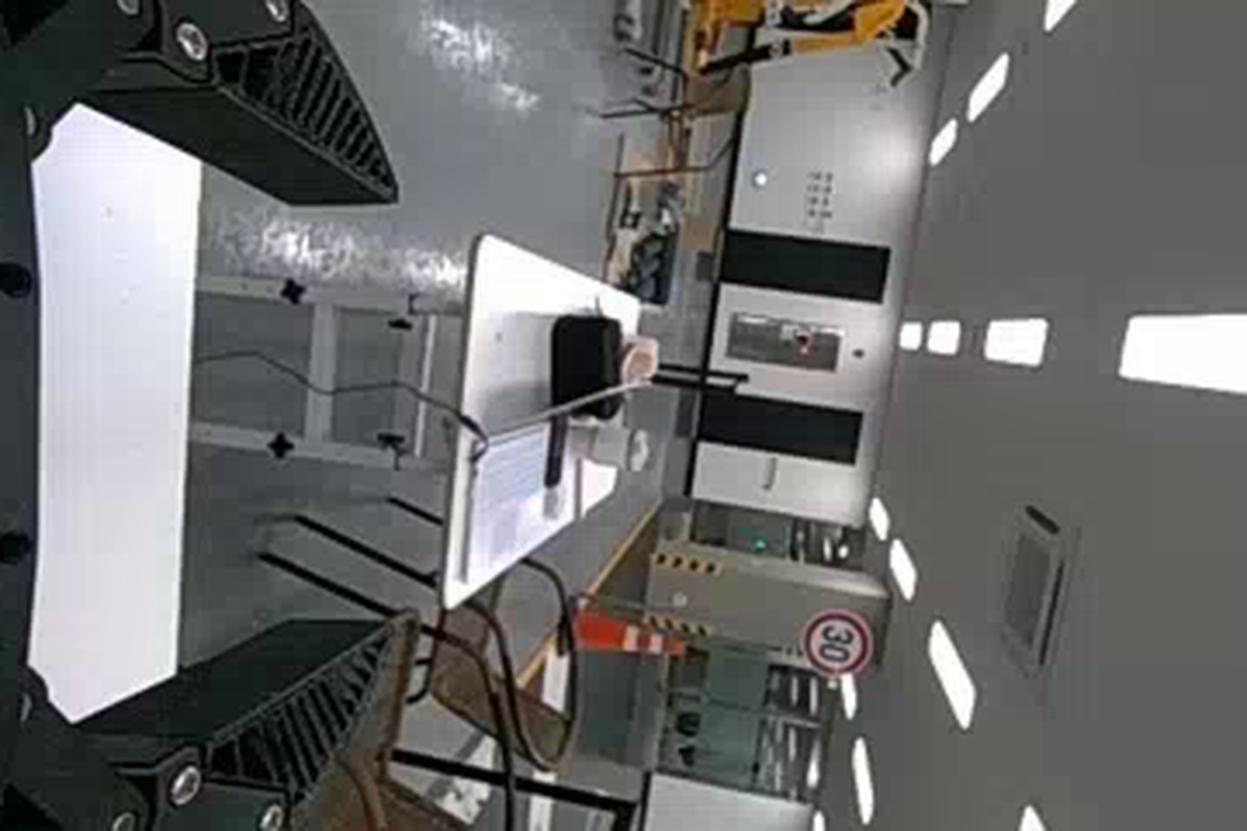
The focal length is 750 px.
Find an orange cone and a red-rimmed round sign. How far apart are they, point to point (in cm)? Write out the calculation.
Orange cone: pixel (625, 635), depth ~ 479.1 cm
Red-rimmed round sign: pixel (836, 642), depth ~ 482.0 cm
Difference across the image ~ 135.9 cm
Depth difference = 482.0 - 479.1 = 2.9 cm
Distance = sqrt(difference across the image**2 + depth difference**2) = sqrt(135.9**2 + 2.9**2) = 135.9 cm
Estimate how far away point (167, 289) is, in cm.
49.4
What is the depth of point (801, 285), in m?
9.600
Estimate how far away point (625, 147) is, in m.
4.609
